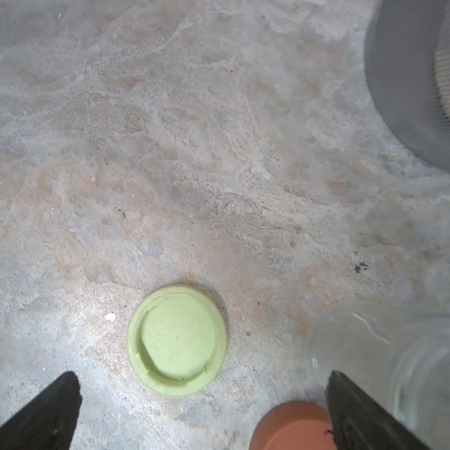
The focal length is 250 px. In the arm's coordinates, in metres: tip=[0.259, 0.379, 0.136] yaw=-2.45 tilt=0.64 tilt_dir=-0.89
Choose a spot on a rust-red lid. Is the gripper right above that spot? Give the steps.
Rust-red lid: at (289, 426)
Spot straight below the gripper: (198, 331)
Gap right in the picture ≈ 0.071 m
Gap up in the picture ≈ -0.065 m
Picture right, in the arm's axes = (cos(yaw), sin(yaw)) = (cos(-2.45), sin(-2.45)) = (-0.770, -0.638)
Picture up, in the arm's axes = (-sin(yaw), cos(yaw)) = (0.638, -0.770)
Move = gap right · picture right + gap up · picture up = 0.071 · (-0.770, -0.638) + (-0.065) · (0.638, -0.770) = (-0.096, 0.005) m
New position = tip + move = (0.259, 0.379) + (-0.096, 0.005) = (0.163, 0.384) m
Length of the move = √((-0.096)² + 0.005²) = 0.096 m
Lined up (within 0.02 m)? 0.096 ≥ 0.02, so no
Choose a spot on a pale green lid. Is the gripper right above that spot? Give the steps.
Pale green lid: at (177, 340)
Spot straight below the gripper: (198, 331)
Gap right in the picture ≈ -0.018 m
Gap up in the picture ≈ -0.007 m
Picture right, in the arm's axes = (cos(yaw), sin(yaw)) = (cos(-2.45), sin(-2.45)) = (-0.770, -0.638)
Picture up, in the arm's axes = (-sin(yaw), cos(yaw)) = (0.638, -0.770)
Move = gap right · picture right + gap up · picture up = -0.018 · (-0.770, -0.638) + (-0.007) · (0.638, -0.770) = (0.009, 0.017) m
New position = tip + move = (0.259, 0.379) + (0.009, 0.017) = (0.268, 0.396) m
Length of the move = √(0.009² + 0.017²) = 0.019 m
Lined up (within 0.02 m)? 0.019 < 0.02, so yes
